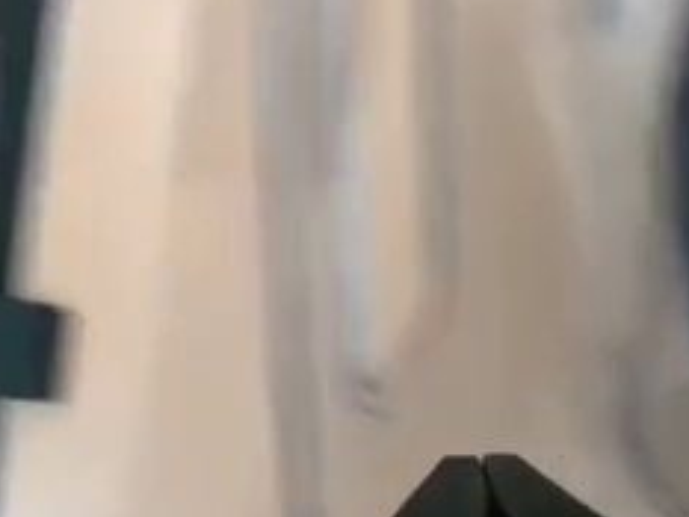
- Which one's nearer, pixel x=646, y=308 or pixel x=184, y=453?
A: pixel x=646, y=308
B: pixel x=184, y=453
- A: pixel x=646, y=308
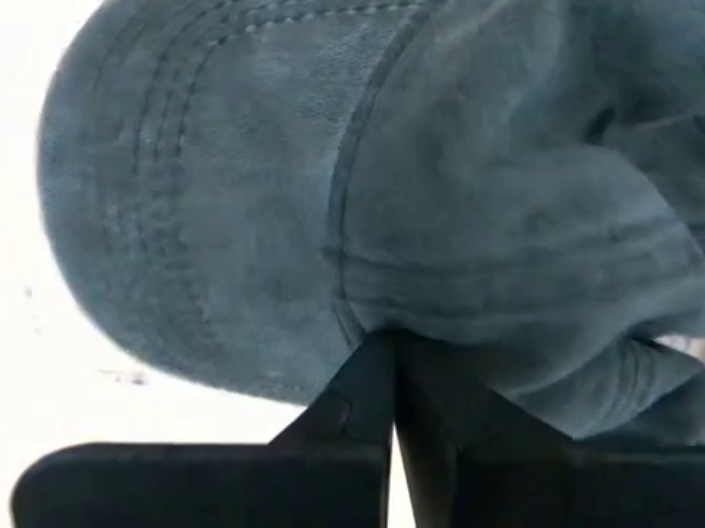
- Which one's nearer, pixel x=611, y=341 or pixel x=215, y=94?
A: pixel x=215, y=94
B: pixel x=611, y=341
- A: pixel x=215, y=94
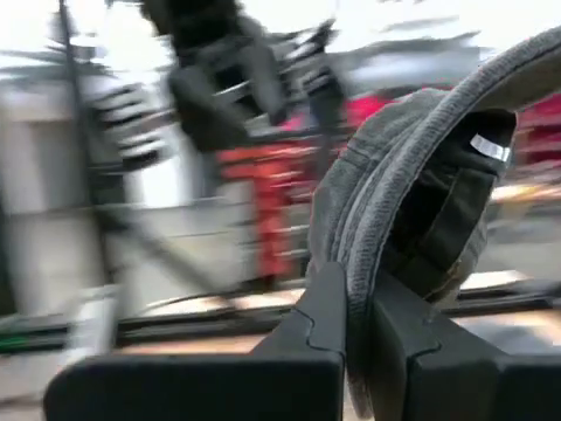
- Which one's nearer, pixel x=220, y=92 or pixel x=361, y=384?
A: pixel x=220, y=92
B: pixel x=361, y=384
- B: pixel x=361, y=384
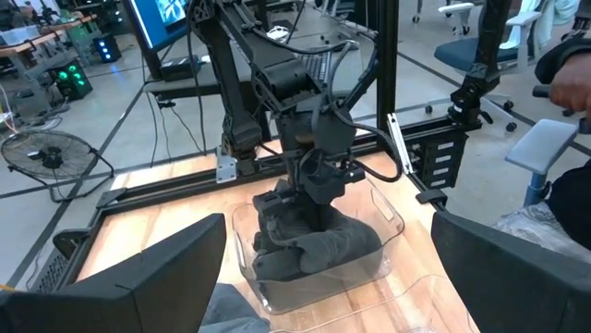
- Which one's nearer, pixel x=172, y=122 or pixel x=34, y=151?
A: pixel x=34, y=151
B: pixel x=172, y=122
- A: pixel x=34, y=151
